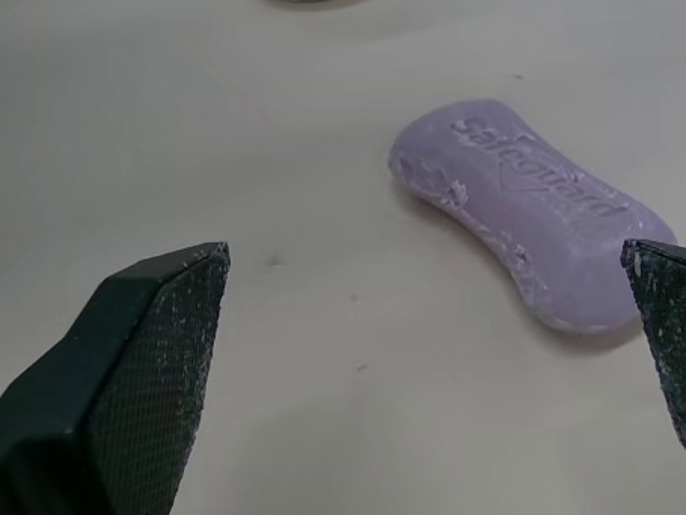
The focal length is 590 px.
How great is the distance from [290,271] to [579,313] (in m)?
0.080

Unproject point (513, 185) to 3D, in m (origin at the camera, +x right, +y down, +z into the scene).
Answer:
(0.048, -0.020, 0.162)

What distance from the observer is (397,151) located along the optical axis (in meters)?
0.183

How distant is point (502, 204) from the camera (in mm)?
161

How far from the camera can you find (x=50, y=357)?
65 mm

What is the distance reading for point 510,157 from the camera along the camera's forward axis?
0.168 meters

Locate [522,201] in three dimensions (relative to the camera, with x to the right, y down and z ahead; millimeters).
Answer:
(49, -16, 159)

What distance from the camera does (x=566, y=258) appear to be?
0.484 feet

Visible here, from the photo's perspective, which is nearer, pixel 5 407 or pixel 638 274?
pixel 5 407

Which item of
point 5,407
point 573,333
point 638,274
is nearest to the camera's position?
point 5,407

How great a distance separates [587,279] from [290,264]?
83 mm

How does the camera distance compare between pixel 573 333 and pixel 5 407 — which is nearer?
pixel 5 407

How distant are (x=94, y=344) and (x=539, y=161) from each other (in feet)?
0.444

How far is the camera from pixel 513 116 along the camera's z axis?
7.16 inches

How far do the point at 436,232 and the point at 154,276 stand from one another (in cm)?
11.9

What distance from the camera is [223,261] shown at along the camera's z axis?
0.340 ft

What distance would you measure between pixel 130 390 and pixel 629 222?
0.132m

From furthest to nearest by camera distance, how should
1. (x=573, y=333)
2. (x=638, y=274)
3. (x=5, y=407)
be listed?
(x=573, y=333)
(x=638, y=274)
(x=5, y=407)

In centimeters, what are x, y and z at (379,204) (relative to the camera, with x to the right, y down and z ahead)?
(1.2, -1.8, 19.2)

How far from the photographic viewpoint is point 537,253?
0.499 feet

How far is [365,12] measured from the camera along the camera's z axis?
0.869ft
